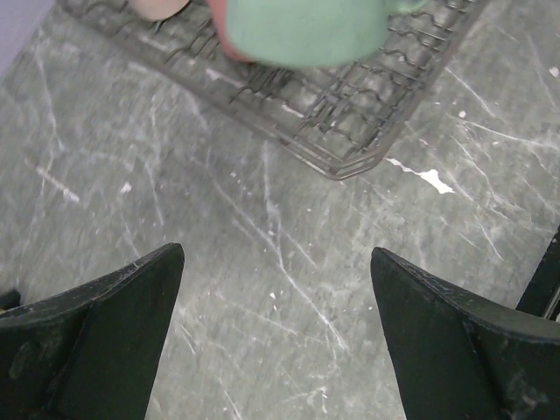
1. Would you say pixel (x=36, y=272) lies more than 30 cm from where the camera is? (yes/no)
Yes.
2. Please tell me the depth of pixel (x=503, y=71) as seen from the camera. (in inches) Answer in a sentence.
Pixel (x=503, y=71) appears at a camera distance of 14.8 in.
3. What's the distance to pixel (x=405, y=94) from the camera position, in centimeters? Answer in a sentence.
The distance from the camera to pixel (x=405, y=94) is 38.7 cm.
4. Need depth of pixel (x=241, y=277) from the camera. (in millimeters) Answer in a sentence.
The estimated depth of pixel (x=241, y=277) from the camera is 376 mm.
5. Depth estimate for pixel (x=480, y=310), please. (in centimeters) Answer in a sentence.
The depth of pixel (x=480, y=310) is 8.5 cm.
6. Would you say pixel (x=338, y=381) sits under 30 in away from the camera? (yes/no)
Yes.
